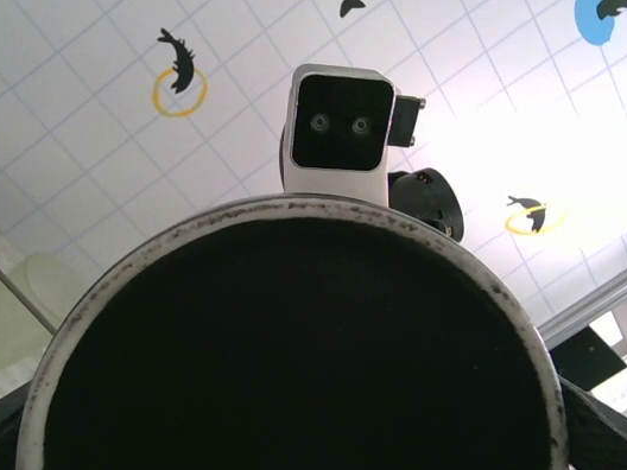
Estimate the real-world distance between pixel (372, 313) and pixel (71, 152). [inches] ~26.1 inches.
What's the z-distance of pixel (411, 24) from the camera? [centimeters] ~67.1 centimeters.
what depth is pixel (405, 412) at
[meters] ~0.094 meters.
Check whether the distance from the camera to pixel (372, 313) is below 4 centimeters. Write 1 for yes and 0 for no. 0
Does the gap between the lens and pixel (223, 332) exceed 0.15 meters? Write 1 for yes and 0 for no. 0
